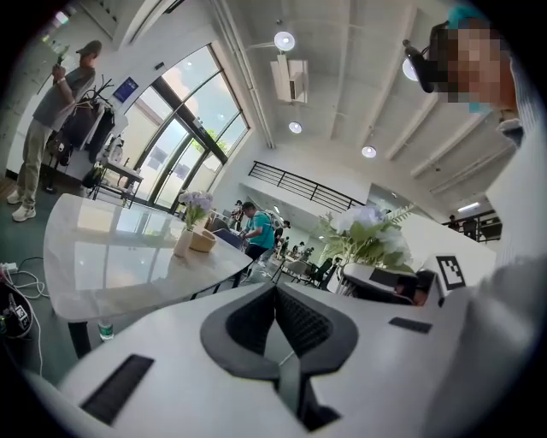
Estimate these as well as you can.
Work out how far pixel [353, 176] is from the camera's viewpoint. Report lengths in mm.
About 4469 millimeters.

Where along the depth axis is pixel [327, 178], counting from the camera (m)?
About 4.539 meters.

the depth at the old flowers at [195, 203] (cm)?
About 55.2 centimeters.

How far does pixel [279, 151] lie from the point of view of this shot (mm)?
About 4738 millimeters.

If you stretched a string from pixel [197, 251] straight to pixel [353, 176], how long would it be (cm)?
About 557.9 centimeters.

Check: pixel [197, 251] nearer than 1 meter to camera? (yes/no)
Yes.

